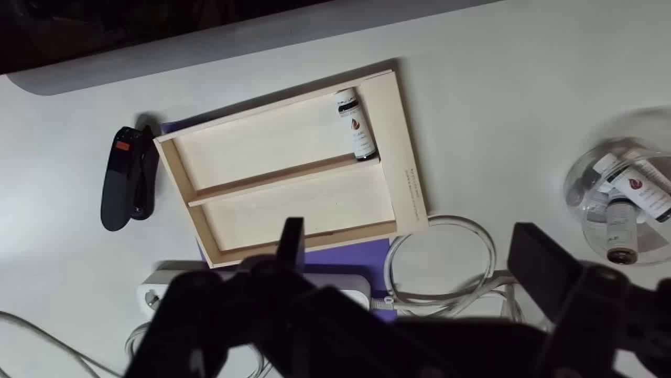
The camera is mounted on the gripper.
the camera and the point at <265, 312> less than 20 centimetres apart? Yep.
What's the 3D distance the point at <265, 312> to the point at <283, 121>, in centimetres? 35.6 centimetres.
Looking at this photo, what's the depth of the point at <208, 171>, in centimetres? 48.3 centimetres.
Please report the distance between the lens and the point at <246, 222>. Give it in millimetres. 502 millimetres.
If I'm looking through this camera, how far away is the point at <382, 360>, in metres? 0.072 metres.
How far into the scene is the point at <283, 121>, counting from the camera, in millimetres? 447 millimetres.
